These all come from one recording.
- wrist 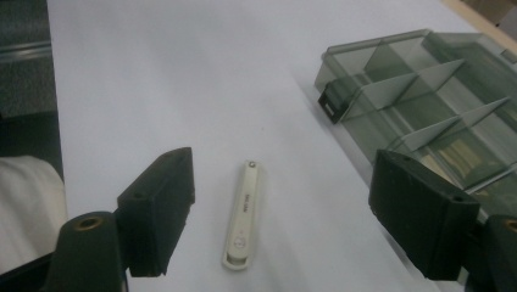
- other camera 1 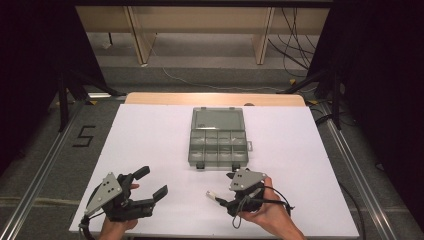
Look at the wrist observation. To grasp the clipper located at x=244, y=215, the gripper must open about 16 mm.
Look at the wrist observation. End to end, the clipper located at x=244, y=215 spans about 70 mm.
